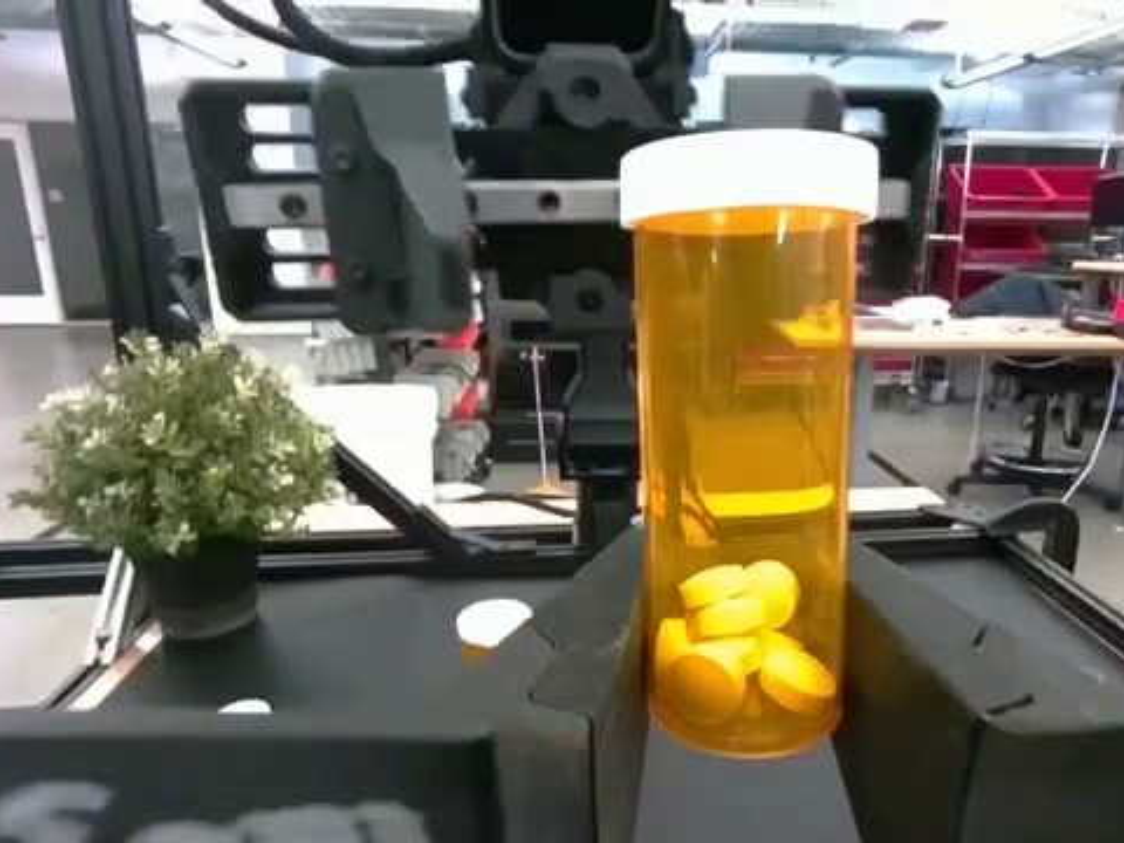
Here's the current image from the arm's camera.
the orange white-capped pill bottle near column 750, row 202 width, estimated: 2.2 centimeters
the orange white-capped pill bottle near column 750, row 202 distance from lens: 7.3 centimeters
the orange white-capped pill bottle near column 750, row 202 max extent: 6.4 centimeters
